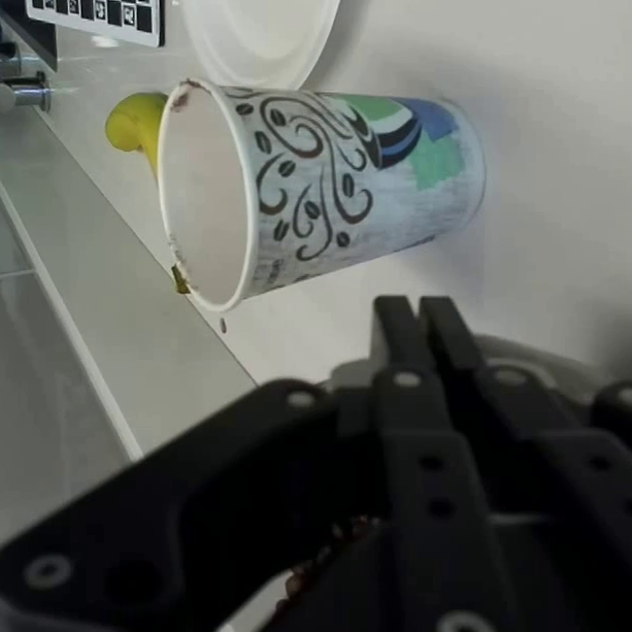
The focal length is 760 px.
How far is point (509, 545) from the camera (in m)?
0.09
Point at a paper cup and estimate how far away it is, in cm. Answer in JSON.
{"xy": [311, 179], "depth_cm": 25.4}
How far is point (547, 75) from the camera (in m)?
0.27
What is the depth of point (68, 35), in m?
0.84
